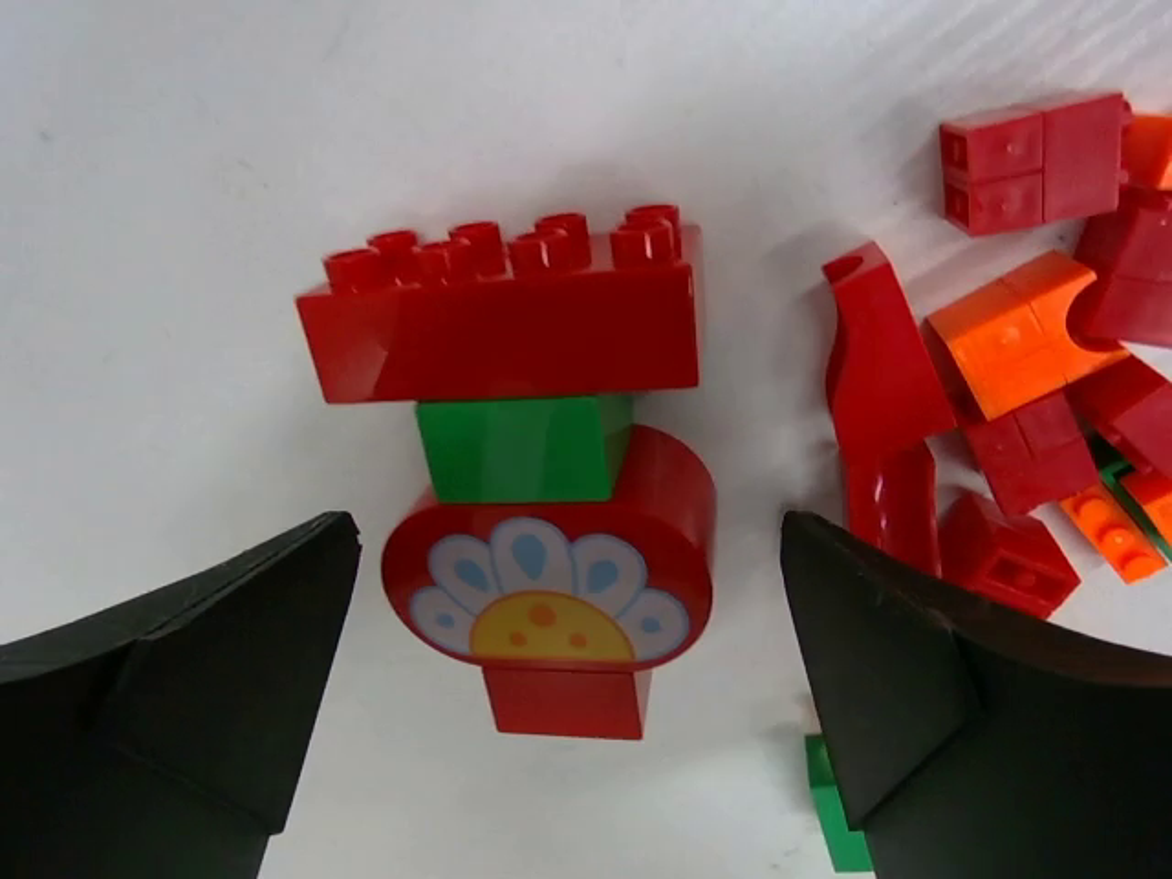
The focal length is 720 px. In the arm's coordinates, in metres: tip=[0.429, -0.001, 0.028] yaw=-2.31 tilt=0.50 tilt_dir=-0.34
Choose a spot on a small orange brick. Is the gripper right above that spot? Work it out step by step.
Small orange brick: pixel (1092, 508)
Spot straight below the gripper: (563, 527)
Error right in the picture ≈ 0.098 m
Error up in the picture ≈ 0.015 m
Picture right, in the arm's axes = (cos(yaw), sin(yaw)) = (cos(-2.31), sin(-2.31)) = (-0.674, -0.739)
Picture up, in the arm's axes = (-sin(yaw), cos(yaw)) = (0.739, -0.674)
Move = error right * picture right + error up * picture up = 0.098 * (-0.674, -0.739) + 0.015 * (0.739, -0.674) = (-0.055, -0.083) m
New position = tip + move = (0.429, -0.001) + (-0.055, -0.083) = (0.374, -0.084) m
Length of the move = sqrt((-0.055)^2 + (-0.083)^2) = 0.100 m
Lined up (within 0.02 m)? 0.100 >= 0.02, so no
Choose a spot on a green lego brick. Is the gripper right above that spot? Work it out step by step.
Green lego brick: pixel (539, 449)
Spot straight below the gripper: (563, 527)
Error right in the picture ≈ 0.002 m
Error up in the picture ≈ 0.029 m
Picture right, in the arm's axes = (cos(yaw), sin(yaw)) = (cos(-2.31), sin(-2.31)) = (-0.674, -0.739)
Picture up, in the arm's axes = (-sin(yaw), cos(yaw)) = (0.739, -0.674)
Move = error right * picture right + error up * picture up = 0.002 * (-0.674, -0.739) + 0.029 * (0.739, -0.674) = (0.020, -0.021) m
New position = tip + move = (0.429, -0.001) + (0.020, -0.021) = (0.449, -0.022) m
Length of the move = sqrt(0.020^2 + (-0.021)^2) = 0.029 m
Lined up (within 0.02 m)? 0.029 >= 0.02, so no
